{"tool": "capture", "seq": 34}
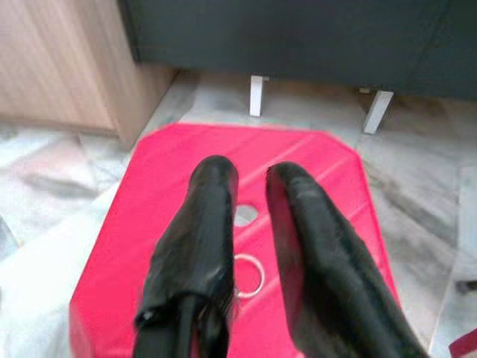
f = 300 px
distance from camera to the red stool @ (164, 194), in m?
The depth is 0.301 meters.
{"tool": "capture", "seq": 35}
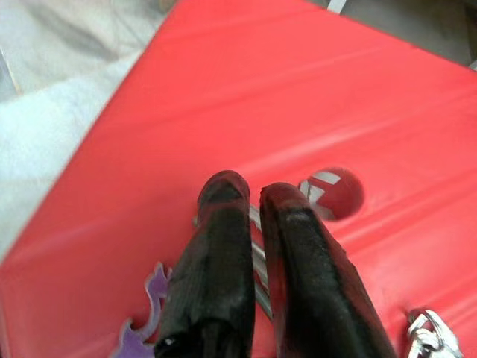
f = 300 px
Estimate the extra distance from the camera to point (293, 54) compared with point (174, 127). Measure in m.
That's about 0.026 meters.
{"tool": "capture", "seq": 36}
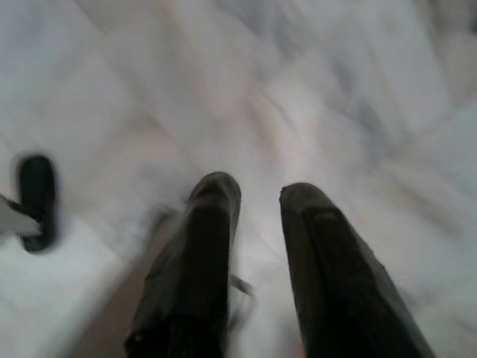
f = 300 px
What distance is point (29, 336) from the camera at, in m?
About 0.639 meters.
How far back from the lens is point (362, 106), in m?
Roughly 0.658 meters from the viewpoint.
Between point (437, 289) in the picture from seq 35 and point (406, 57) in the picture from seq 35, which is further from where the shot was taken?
The farther one is point (406, 57) in the picture from seq 35.
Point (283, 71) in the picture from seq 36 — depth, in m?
Roughly 0.635 meters.
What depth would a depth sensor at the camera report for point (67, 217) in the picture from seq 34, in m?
0.810 meters.
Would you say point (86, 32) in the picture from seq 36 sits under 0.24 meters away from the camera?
No.
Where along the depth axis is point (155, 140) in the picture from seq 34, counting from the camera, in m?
Depth: 0.360 meters.
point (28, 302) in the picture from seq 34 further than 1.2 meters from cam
No.
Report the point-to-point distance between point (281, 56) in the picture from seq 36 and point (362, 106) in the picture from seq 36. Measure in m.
It's about 0.209 meters.
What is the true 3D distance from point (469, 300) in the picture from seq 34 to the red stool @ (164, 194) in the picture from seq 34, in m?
About 0.755 meters.
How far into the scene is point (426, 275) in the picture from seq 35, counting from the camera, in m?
Looks like 0.135 meters.
